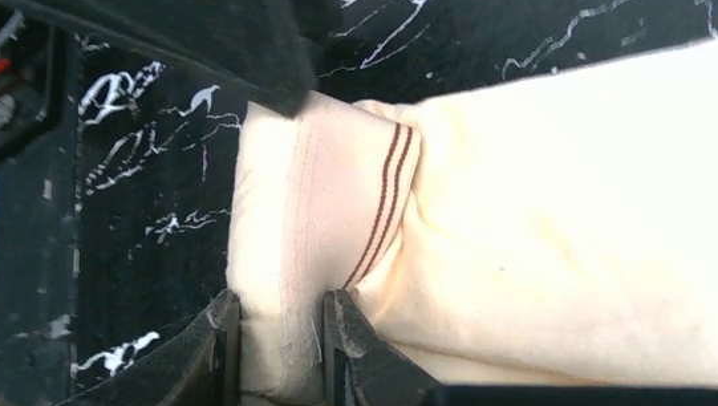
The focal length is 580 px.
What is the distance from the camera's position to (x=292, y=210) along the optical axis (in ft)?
0.45

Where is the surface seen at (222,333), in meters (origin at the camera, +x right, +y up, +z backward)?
(-0.026, -0.025, -0.107)

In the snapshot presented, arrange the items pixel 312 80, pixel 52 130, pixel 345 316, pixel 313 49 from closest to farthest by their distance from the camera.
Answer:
pixel 345 316, pixel 312 80, pixel 313 49, pixel 52 130

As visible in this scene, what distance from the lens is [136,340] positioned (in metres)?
0.20

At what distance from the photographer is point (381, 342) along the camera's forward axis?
10.3 cm

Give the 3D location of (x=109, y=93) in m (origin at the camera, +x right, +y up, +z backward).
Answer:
(-0.120, 0.053, -0.271)

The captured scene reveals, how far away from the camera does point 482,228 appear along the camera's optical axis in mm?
146

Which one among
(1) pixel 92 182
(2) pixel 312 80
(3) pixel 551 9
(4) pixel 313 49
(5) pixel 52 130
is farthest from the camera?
(5) pixel 52 130

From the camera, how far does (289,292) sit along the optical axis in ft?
0.42

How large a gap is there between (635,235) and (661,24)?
0.210 ft

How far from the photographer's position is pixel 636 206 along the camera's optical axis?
0.431 ft

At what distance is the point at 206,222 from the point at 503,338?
118mm

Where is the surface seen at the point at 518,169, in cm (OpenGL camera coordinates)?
(4.0, 0.8, -14.8)

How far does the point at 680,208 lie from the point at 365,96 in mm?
102

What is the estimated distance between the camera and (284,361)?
123 mm

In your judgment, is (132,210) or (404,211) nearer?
(404,211)

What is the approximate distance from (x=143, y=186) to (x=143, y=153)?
0.055ft

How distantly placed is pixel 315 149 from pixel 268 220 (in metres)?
0.02

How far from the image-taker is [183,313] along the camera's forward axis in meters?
0.20

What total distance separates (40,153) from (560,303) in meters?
0.26

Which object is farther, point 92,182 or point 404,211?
point 92,182

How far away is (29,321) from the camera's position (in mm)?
235
